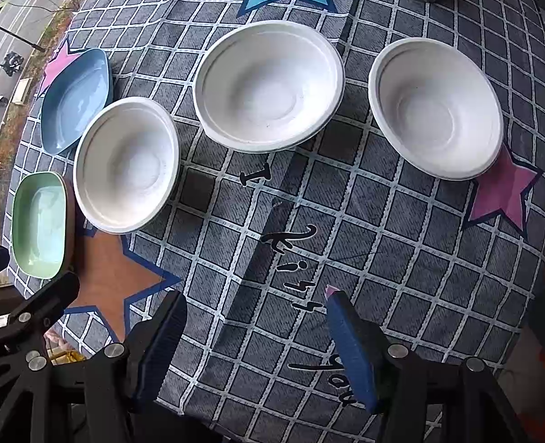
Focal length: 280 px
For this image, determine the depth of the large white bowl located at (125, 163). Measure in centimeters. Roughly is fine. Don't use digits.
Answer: Twenty-seven centimetres
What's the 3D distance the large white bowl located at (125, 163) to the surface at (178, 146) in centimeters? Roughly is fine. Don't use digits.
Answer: Ten centimetres
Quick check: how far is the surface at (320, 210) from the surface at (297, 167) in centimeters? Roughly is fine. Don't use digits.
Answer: Four centimetres
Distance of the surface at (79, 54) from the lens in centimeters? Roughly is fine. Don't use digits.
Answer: Twenty-nine centimetres
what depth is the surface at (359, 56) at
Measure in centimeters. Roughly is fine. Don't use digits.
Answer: Twenty-three centimetres
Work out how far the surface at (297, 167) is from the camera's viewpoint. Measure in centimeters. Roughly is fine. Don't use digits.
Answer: Twenty-four centimetres
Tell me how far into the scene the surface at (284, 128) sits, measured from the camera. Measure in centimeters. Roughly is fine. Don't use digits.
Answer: Twenty-four centimetres
